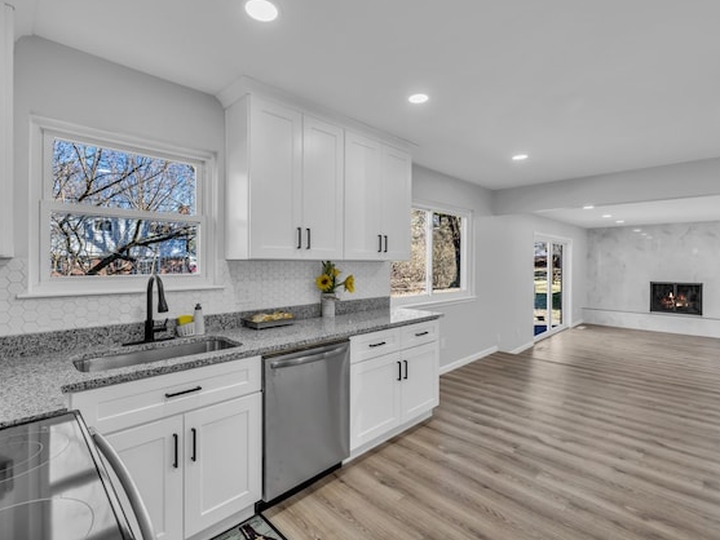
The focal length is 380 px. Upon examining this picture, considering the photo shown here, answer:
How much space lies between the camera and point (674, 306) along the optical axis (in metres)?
8.00

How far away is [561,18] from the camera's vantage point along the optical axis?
5.59 feet

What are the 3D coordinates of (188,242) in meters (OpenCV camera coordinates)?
(-1.12, -0.18, 2.51)

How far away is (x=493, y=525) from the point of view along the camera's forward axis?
2000 mm

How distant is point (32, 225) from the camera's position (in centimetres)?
196

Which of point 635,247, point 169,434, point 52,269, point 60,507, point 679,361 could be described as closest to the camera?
point 60,507

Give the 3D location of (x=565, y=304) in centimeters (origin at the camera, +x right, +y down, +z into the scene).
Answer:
(453, 75, 828)

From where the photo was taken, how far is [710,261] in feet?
24.9

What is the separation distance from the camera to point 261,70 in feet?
7.26

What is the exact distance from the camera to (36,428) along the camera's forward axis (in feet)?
3.53

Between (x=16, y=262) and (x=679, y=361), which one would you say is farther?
(x=679, y=361)

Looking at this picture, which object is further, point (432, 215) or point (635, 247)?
point (635, 247)

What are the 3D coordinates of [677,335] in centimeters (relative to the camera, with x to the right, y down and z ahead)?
(656, 134, 771)

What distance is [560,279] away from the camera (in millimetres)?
8076

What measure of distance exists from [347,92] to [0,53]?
5.48ft

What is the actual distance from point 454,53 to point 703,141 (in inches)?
108

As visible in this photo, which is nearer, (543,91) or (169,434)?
(169,434)

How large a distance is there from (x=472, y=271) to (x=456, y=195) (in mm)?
1051

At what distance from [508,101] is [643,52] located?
2.55 ft

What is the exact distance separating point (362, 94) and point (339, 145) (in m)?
0.45

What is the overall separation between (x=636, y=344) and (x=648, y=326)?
2082 millimetres

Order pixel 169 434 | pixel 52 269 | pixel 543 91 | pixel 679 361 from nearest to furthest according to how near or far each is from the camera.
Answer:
pixel 169 434, pixel 52 269, pixel 543 91, pixel 679 361

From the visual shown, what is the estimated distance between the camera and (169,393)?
1701 millimetres
